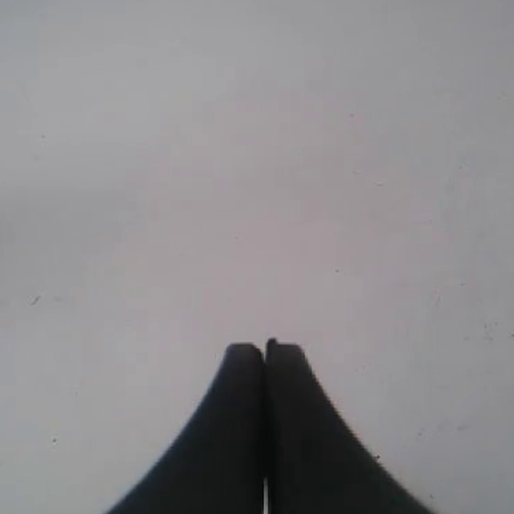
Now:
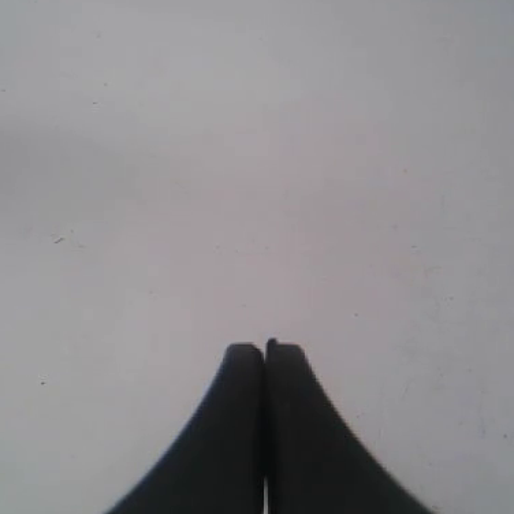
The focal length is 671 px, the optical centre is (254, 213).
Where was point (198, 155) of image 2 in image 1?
[147, 172]
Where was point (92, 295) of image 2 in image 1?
[78, 343]
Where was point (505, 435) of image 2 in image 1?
[512, 334]
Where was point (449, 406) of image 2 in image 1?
[450, 326]
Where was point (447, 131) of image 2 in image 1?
[382, 61]
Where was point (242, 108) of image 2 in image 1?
[177, 112]
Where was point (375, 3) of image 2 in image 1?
out of view
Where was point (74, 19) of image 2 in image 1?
out of view
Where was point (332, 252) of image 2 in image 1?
[299, 218]
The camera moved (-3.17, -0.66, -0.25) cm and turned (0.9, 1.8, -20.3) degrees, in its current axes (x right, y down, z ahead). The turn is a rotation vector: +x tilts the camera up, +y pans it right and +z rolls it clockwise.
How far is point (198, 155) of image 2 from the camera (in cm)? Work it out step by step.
In image 1: (147, 172)
Lens distortion: small
With the camera's turn undone = (147, 172) rotated by (-0.9, -1.8, 20.3) degrees = (145, 144)
Shift in x = 145 - 198 = -53 px
Pixels from centre = 145 - 254 = -109 px
Depth = (focal length * move right - pixels from centre * move ahead) / shift = (671 * (-3.17) - (-109) * (-0.25)) / (-53) = (-2127.07 - 27.25) / (-53) = -2154.32 / (-53) = 40.6 cm
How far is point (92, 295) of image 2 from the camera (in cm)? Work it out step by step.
In image 1: (78, 343)
Lens distortion: small
With the camera's turn undone = (78, 343) rotated by (-0.9, -1.8, 20.3) degrees = (19, 281)
Shift in x = 19 - 92 = -73 px
Pixels from centre = 19 - 254 = -235 px
Depth = (focal length * move right - pixels from centre * move ahead) / shift = (671 * (-3.17) - (-235) * (-0.25)) / (-73) = (-2127.07 - 58.75) / (-73) = -2185.82 / (-73) = 29.9 cm
